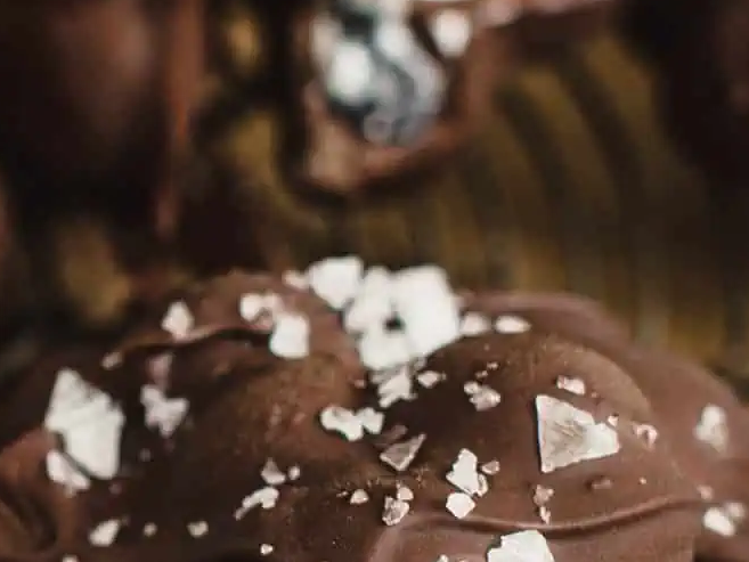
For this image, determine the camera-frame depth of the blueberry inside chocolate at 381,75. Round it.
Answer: 26 centimetres or so.
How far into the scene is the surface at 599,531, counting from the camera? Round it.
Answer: I'd estimate 21 centimetres.
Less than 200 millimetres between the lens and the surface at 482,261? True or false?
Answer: False
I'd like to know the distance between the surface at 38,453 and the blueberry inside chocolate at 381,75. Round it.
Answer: It comes to 5 centimetres.
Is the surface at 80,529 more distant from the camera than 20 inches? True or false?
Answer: False
